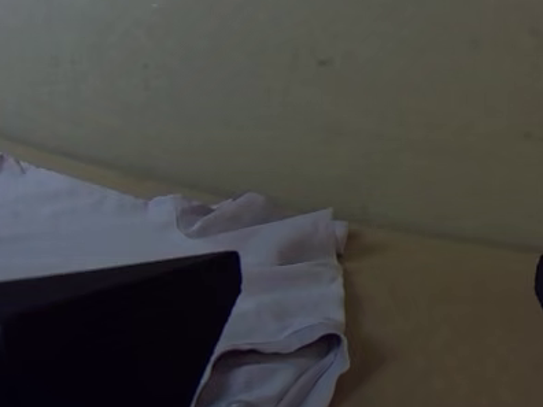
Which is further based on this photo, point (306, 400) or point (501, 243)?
point (501, 243)

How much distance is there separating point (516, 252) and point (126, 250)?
16.92 inches

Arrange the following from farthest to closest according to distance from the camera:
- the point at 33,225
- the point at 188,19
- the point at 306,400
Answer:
the point at 188,19 → the point at 33,225 → the point at 306,400

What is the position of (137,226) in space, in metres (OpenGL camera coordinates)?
(-0.142, -0.027, -0.486)

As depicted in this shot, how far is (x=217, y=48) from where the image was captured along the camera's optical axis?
0.580m

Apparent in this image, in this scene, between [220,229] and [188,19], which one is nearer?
[220,229]

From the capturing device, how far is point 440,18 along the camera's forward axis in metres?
0.487

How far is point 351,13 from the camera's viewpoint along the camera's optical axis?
0.517m

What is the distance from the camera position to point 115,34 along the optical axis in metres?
0.622

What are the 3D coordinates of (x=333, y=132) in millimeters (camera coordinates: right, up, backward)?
(75, 86, -562)

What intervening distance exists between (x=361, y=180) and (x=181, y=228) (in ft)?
0.737

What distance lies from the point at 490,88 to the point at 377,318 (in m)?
0.308

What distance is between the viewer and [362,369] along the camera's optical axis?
0.307 metres

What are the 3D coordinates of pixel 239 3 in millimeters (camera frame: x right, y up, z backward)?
(-49, 247, -556)

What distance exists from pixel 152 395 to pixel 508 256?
507 millimetres

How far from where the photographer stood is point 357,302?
15.43 inches

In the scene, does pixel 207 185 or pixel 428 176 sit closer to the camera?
pixel 428 176

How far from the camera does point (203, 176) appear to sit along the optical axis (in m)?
0.631

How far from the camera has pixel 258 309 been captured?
34.4 centimetres

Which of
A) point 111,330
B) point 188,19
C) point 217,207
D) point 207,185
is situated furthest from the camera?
point 207,185

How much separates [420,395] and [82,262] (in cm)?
29.5

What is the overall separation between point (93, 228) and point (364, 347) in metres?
0.294

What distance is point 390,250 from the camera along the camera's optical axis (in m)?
0.496
